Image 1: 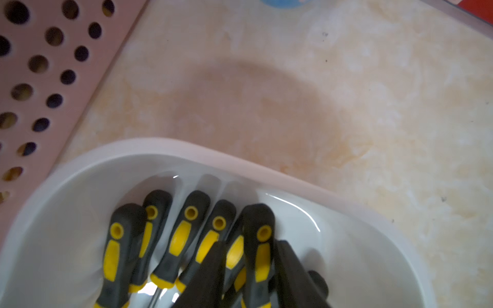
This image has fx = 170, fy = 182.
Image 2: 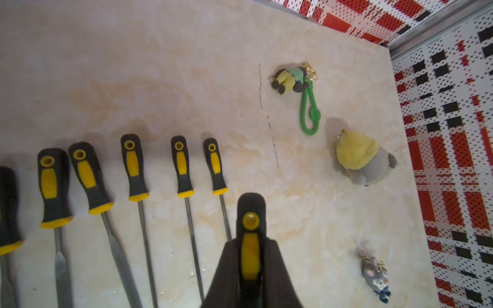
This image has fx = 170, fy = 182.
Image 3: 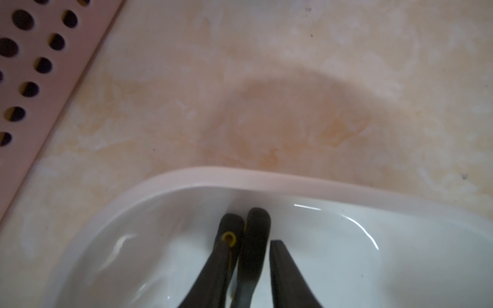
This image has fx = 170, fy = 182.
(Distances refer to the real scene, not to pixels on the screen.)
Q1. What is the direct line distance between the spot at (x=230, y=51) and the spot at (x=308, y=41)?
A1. 0.056 meters

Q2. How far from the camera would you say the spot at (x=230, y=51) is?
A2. 0.123 meters

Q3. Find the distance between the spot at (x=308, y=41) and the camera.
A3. 0.125 meters

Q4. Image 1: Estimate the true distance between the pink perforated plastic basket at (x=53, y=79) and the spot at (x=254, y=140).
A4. 0.119 meters

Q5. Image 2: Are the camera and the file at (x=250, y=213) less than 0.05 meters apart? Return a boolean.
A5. false

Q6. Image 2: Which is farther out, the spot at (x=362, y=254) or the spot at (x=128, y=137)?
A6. the spot at (x=362, y=254)

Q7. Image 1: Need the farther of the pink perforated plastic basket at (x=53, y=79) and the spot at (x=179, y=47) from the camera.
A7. the spot at (x=179, y=47)

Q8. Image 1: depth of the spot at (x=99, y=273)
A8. 0.106 meters

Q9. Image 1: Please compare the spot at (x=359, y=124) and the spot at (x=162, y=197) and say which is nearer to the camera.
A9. the spot at (x=162, y=197)

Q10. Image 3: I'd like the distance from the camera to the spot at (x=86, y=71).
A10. 0.121 meters

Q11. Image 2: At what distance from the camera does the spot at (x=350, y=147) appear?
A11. 0.260 meters

